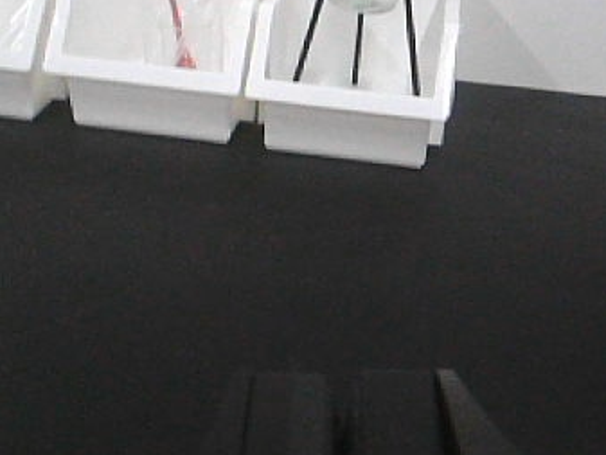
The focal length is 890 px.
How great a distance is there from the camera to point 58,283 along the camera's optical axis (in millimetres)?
551

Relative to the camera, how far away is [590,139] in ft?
2.573

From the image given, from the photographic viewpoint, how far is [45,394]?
0.466 metres

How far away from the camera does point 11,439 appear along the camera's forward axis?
43.7cm

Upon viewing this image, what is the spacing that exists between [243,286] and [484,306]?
151 millimetres

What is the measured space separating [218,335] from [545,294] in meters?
0.212

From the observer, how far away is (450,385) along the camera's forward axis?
4.41 inches

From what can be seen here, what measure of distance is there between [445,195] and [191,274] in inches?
8.51

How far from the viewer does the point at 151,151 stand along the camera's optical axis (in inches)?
28.00

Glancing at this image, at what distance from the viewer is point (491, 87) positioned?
2.897 feet

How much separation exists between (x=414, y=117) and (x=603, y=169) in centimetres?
18.2

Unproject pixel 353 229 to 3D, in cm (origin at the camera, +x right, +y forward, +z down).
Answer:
(3.5, 62.5, 0.1)

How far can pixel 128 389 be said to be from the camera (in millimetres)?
471

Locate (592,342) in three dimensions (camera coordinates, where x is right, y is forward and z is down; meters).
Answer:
(0.172, 0.525, 0.069)

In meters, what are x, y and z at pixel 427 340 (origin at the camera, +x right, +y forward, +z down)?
(0.072, 0.519, 0.066)

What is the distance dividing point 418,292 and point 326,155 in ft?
0.634

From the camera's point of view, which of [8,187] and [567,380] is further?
[8,187]

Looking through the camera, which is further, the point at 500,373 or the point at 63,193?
the point at 63,193

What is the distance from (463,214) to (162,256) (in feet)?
0.728

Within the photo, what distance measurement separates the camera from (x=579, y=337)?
0.530 m

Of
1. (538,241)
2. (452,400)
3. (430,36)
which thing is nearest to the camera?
(452,400)

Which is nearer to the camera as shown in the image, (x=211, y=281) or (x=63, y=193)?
(x=211, y=281)

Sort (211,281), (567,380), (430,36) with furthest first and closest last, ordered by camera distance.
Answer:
(430,36)
(211,281)
(567,380)
